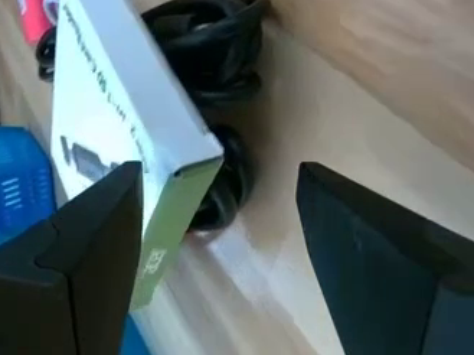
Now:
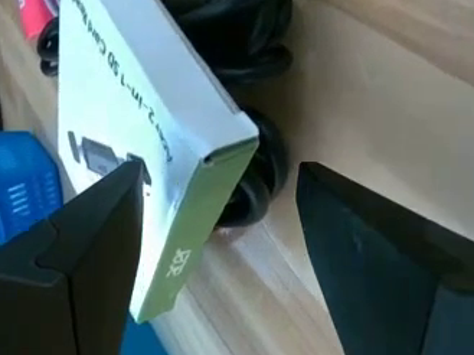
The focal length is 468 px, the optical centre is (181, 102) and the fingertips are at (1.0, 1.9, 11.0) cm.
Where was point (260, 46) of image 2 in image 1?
[232, 73]
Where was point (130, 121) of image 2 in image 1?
[115, 133]
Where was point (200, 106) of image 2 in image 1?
[173, 125]
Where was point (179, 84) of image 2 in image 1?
[156, 105]
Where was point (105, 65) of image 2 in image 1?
[95, 82]
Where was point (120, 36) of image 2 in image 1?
[108, 60]
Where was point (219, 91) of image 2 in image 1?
[191, 114]
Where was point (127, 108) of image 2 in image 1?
[112, 122]
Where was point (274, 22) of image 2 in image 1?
[245, 52]
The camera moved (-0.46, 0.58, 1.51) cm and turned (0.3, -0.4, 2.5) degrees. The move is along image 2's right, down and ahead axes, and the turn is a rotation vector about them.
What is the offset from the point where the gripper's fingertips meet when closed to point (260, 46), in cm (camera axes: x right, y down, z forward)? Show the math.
In image 1: (232, 73)
Lens distortion: small
Without the rotation = (232, 73) rotated by (-0.3, 0.4, -2.5) degrees = (234, 73)
Disparity in y = 73 − 46 = 27 px
Pixels from centre = 73 − 102 = -29 px
Depth = (focal length × move down − pixels from centre × move ahead) / disparity = (468 × 0.58 − (-29) × 1.51) / 27 = (271.44 − (-43.79)) / 27 = 315.23 / 27 = 11.7 cm
Right of the camera = (x − centre x) × depth / focal length = (260 − 181) × 11.7 / 468 = 2.0 cm
Down from the camera = (y − centre y) × depth / focal length = (46 − 102) × 11.7 / 468 = -1.4 cm
Offset = (right, down, depth) − fingertips = (2.0, -1.4, 11.7) − (1.0, 1.9, 11.0) = (1.0, -3.3, 0.7) cm
Would the fingertips close on that exact spot? no
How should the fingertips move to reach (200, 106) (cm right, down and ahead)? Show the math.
In image 1: (173, 125)
Lens distortion: small
Without the rotation = (173, 125) rotated by (-0.3, 0.4, -2.5) degrees = (177, 128)
Disparity in x = 177 − 200 = -23 px
Pixels from centre = 177 − 181 = -4 px
Depth = (focal length × move right − pixels from centre × move ahead) / disparity = (468 × (-0.46) − (-4) × 1.51) / (-23) = (-215.28 − (-6.04)) / (-23) = -209.24 / (-23) = 9.1 cm
Right of the camera = (x − centre x) × depth / focal length = (200 − 181) × 9.1 / 468 = 0.4 cm
Down from the camera = (y − centre y) × depth / focal length = (106 − 102) × 9.1 / 468 = 0.1 cm
Offset = (right, down, depth) − fingertips = (0.4, 0.1, 9.1) − (1.0, 1.9, 11.0) = (-0.6, -1.8, -1.9) cm
Would the fingertips close on that exact spot? no
